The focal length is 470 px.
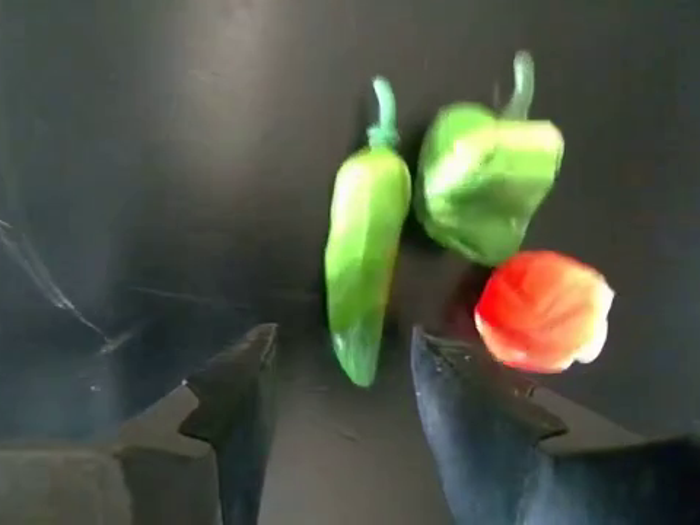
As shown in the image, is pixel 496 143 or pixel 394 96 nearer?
pixel 496 143

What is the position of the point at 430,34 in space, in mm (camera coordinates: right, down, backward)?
(19, -55, -116)

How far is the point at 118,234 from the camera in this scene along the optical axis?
98mm

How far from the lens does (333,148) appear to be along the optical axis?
11.1cm

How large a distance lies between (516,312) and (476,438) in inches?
1.44

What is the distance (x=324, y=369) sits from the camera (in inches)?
4.49

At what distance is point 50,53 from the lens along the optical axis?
9.1 cm

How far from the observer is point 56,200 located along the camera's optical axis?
0.307 feet

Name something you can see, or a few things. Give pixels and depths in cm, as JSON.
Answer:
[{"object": "green chilli", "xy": [365, 263], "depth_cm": 10.0}, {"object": "green pepper", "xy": [490, 165], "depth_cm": 9.2}]

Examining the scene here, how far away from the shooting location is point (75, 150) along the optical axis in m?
0.094

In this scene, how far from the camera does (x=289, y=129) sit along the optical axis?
10.7cm

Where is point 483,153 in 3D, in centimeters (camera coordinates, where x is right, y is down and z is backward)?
(2.5, -2.0, -9.1)

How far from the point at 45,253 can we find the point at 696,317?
0.175m

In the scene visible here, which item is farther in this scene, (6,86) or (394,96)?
(394,96)

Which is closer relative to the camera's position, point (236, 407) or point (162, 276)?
point (236, 407)

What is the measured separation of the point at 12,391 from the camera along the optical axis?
9.3cm

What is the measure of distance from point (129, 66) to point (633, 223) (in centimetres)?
13.6
